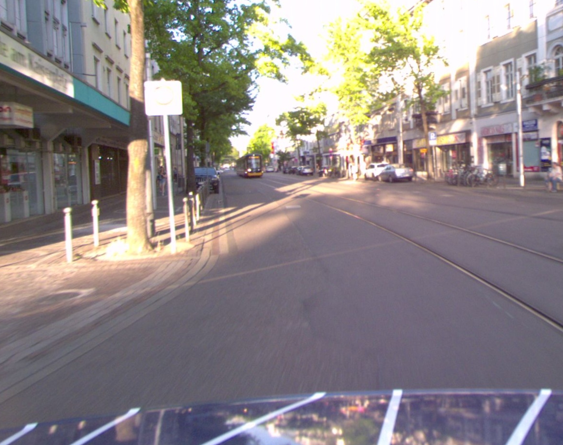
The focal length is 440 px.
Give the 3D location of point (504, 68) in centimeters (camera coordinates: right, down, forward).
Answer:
(1449, -992, 2503)

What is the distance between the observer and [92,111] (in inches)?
567

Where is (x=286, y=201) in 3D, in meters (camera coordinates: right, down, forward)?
(0.53, -1.04, 20.99)

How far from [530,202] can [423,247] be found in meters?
9.04

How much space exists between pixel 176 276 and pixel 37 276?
228 centimetres

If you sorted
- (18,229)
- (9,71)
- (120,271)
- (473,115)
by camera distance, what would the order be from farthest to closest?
(473,115) → (18,229) → (9,71) → (120,271)

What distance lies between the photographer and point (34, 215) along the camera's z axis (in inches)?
722

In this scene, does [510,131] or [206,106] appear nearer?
[510,131]

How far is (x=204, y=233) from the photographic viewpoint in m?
12.8

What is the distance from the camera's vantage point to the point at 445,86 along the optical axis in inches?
1287

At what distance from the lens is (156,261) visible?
373 inches

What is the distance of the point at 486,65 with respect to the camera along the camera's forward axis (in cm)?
2676

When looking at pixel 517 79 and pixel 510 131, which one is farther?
pixel 510 131

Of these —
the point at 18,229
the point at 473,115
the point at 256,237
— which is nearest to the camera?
the point at 256,237

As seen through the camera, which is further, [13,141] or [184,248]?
[13,141]

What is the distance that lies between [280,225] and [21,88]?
646cm

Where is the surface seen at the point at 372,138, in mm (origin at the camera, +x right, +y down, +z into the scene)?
(11542, -10194, 52268)

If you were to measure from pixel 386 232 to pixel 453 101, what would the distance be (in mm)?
26075

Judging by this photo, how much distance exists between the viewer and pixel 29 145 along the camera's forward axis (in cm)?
1691

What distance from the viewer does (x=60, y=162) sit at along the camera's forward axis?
22625mm

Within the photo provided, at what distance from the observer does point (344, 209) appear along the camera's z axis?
627 inches

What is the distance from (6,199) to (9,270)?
8.02 m

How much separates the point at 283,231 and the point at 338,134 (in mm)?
59550
